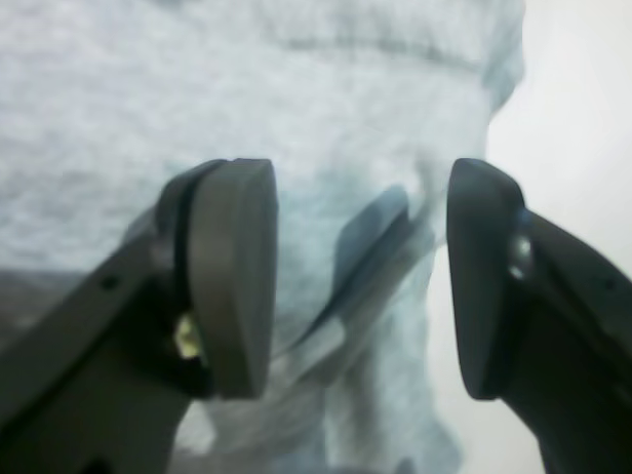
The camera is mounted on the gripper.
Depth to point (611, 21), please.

About 0.228m from the camera.

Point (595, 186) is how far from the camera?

Close to 0.235m.

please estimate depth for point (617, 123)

Roughly 0.234m from the viewpoint.

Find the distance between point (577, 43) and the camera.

It's roughly 0.225m from the lens.

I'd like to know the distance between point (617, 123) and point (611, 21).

About 0.044m, straight-line.

